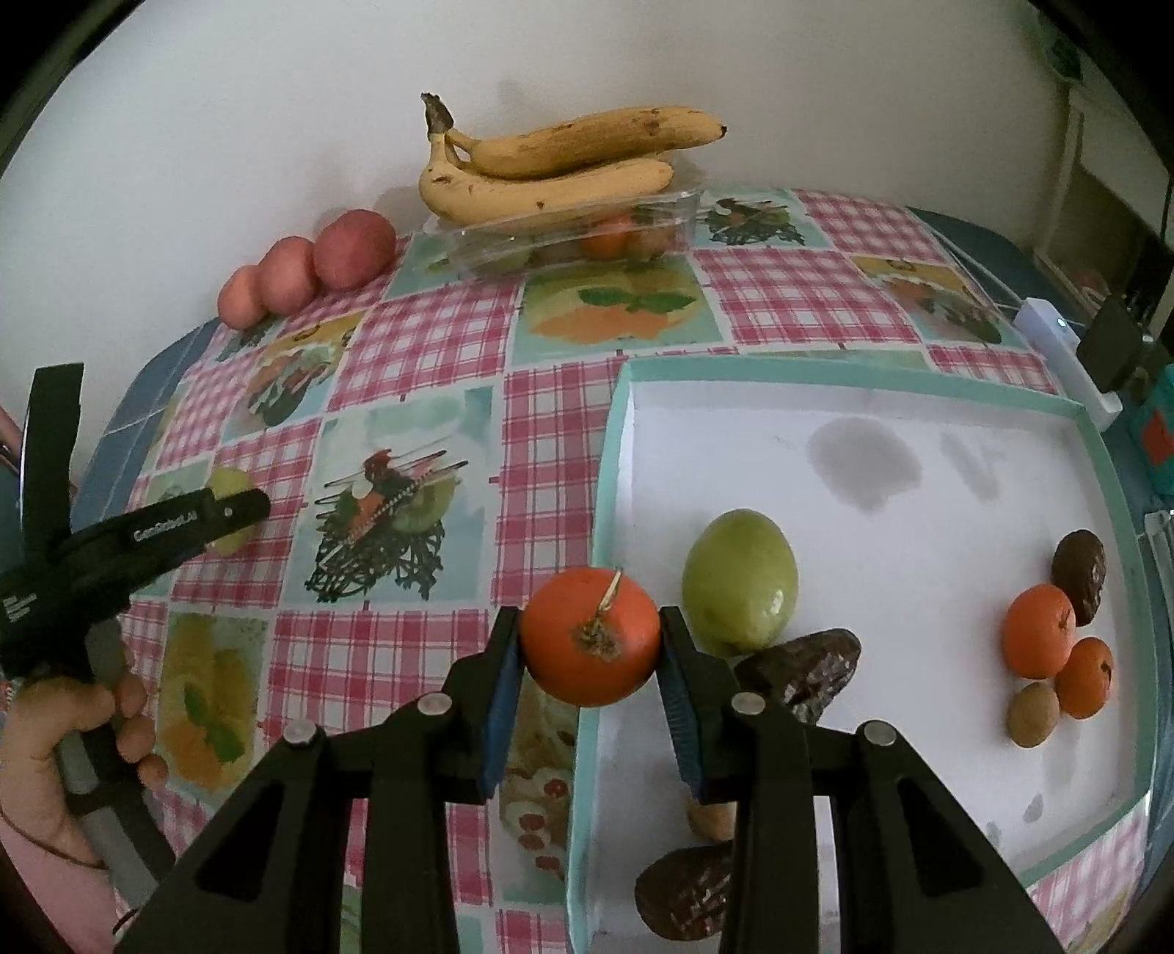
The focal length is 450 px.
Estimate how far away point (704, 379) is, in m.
0.193
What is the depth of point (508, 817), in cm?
13.7
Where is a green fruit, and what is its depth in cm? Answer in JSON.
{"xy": [739, 581], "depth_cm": 13.0}
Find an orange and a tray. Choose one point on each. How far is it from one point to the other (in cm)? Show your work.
Orange: pixel (588, 650), depth ≈ 10.1 cm
Tray: pixel (915, 548), depth ≈ 15.6 cm
Gap in the image plane ≈ 14.3 cm
Depth gap = 15.6 - 10.1 = 5.5 cm
Distance = √(gap in the image plane² + depth gap²) = √(14.3² + 5.5²) = 15.3 cm
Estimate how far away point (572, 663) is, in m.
0.101
